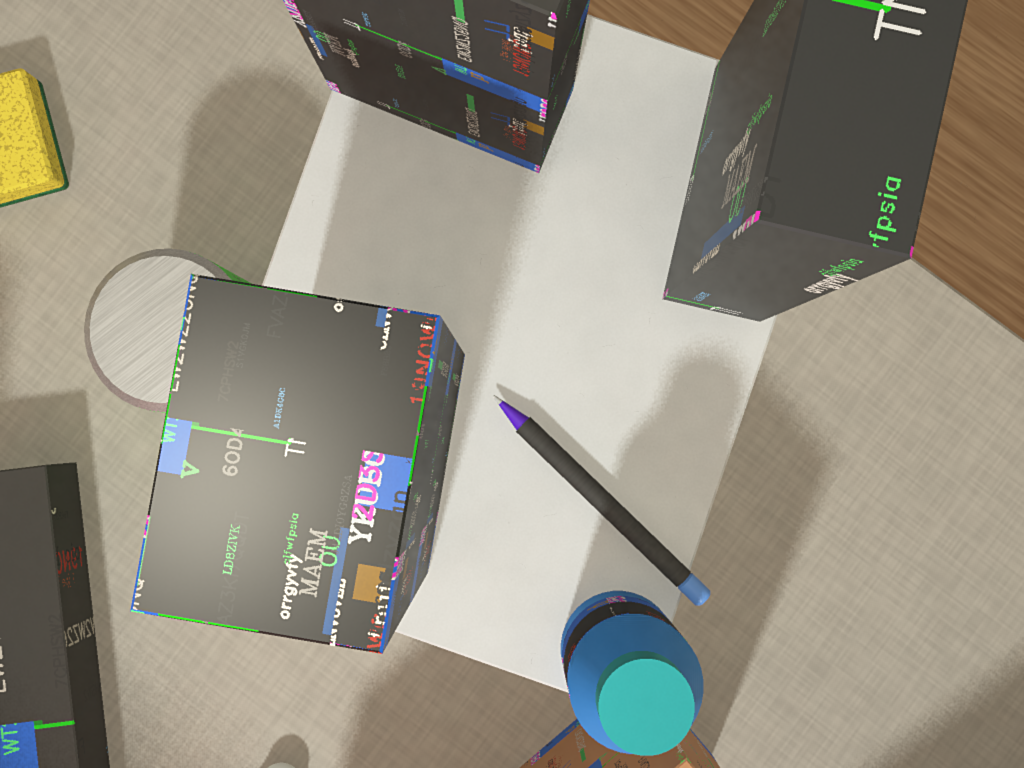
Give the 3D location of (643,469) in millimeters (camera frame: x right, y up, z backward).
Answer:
(52, -34, -455)

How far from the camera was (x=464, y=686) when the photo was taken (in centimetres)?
61.7

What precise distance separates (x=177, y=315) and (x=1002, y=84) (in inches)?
46.81

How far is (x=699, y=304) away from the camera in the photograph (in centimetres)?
44.7

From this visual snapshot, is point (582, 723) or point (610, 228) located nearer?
point (582, 723)

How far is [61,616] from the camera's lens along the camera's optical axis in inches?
22.71

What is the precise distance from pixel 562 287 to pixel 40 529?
0.30 m

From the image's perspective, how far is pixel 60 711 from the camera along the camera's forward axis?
57.5 centimetres

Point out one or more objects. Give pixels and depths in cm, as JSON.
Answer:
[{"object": "box", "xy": [298, 464], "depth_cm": 29.2}, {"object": "bottle", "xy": [630, 674], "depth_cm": 35.8}]

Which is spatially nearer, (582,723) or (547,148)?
(582,723)

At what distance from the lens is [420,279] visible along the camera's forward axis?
1.502ft

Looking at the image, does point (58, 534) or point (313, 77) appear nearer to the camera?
point (58, 534)

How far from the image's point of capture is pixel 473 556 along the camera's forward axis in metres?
0.45

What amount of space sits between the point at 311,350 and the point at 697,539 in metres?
0.21

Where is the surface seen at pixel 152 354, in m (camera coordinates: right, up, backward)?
(-0.161, 0.013, -0.513)

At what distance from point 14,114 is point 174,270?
16.7cm

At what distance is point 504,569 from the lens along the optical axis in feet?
1.49

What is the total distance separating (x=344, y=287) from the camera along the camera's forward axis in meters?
0.46
